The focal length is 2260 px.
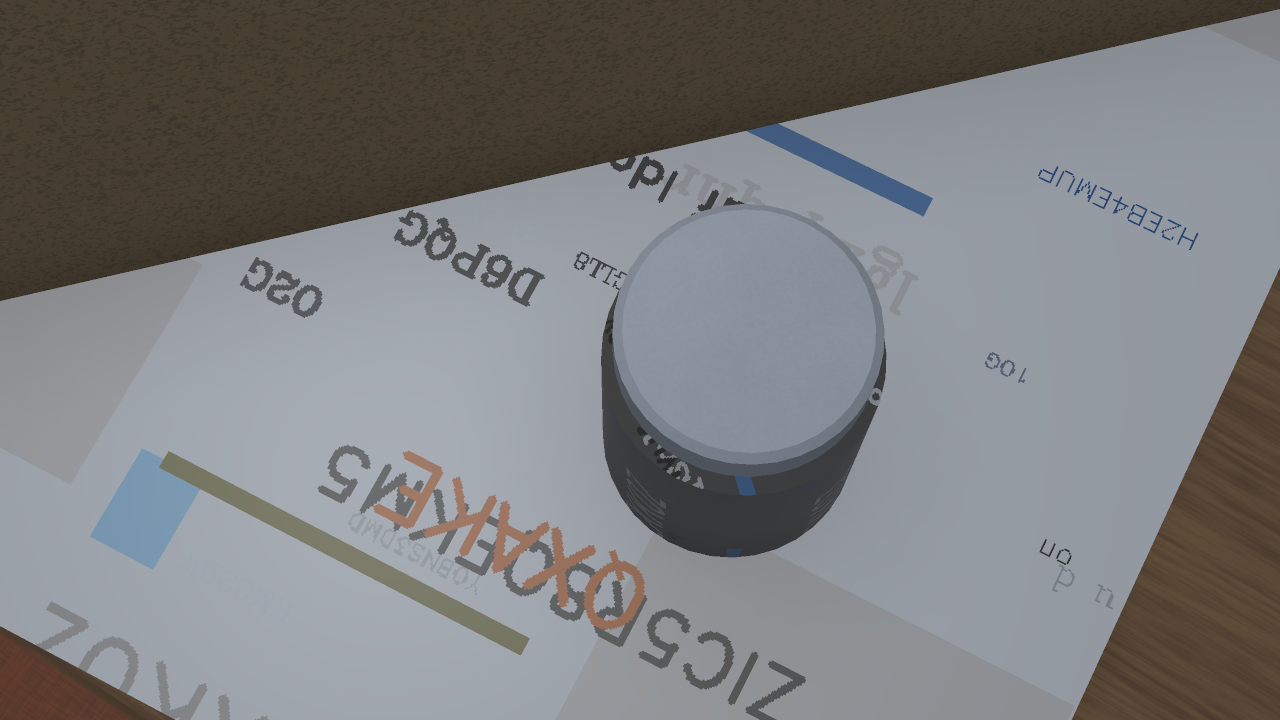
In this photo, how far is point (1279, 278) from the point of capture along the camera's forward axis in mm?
577

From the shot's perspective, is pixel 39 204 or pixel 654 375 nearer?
pixel 654 375

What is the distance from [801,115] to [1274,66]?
0.125m

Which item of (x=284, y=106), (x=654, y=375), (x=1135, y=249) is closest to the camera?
(x=654, y=375)

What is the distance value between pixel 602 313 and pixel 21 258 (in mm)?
143

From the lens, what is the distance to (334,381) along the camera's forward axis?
1.855 ft

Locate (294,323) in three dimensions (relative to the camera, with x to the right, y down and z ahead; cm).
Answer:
(-8.7, -0.9, 56.9)

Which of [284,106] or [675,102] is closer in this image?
[284,106]

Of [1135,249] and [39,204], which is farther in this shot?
[1135,249]

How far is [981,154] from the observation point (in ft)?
1.916

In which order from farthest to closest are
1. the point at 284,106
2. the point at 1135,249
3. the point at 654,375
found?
the point at 1135,249, the point at 284,106, the point at 654,375

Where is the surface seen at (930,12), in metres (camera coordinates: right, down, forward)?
(0.069, -0.083, 0.540)

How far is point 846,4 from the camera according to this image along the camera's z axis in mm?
523

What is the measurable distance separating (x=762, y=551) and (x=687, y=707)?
4.2 centimetres

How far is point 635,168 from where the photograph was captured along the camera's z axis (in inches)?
22.91

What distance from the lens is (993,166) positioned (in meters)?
0.583

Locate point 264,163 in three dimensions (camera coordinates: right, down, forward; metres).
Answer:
(-0.088, -0.046, 0.528)

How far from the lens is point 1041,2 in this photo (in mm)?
551

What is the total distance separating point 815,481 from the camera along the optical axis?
487 millimetres

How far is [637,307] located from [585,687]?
0.381ft

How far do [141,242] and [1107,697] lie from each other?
10.26 inches

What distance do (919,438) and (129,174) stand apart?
202mm

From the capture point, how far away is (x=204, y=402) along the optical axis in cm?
56.3
